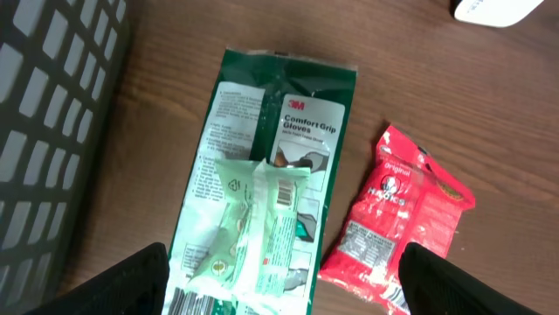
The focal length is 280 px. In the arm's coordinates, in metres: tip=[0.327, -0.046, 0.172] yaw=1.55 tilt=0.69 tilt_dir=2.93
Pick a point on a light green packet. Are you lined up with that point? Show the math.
Light green packet: pixel (241, 272)
Where the gripper would land if lowered straight down: (254, 237)
Error right in the picture ≈ -0.008 m
Error up in the picture ≈ -0.026 m
Picture right, in the arm's axes = (cos(yaw), sin(yaw)) = (cos(1.55), sin(1.55)) = (0.021, 1.000)
Picture up, in the arm's axes = (-sin(yaw), cos(yaw)) = (-1.000, 0.021)
Move = error right * picture right + error up * picture up = -0.008 * (0.021, 1.000) + (-0.026) * (-1.000, 0.021) = (0.026, -0.009) m
Goal = tip + move = (0.327, -0.046) + (0.026, -0.009) = (0.353, -0.055) m
Length of the move = sqrt(0.026^2 + (-0.009)^2) = 0.028 m
Lined up (within 0.02 m)? 0.028 >= 0.02, so no
